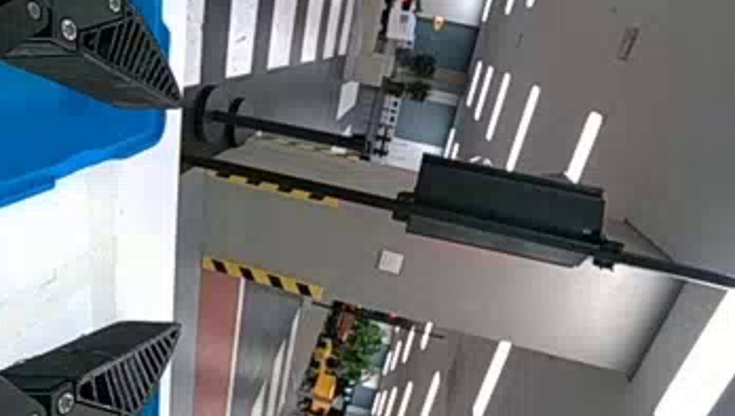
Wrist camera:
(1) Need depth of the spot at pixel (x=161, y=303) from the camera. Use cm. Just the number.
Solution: 72.9
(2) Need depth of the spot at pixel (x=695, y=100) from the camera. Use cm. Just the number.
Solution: 286.5
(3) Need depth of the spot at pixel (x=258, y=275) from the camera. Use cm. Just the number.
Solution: 283.9
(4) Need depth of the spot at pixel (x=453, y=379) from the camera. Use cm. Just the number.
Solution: 694.6
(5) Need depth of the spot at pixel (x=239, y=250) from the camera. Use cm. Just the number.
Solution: 279.3
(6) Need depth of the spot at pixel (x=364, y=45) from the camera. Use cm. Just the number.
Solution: 733.0
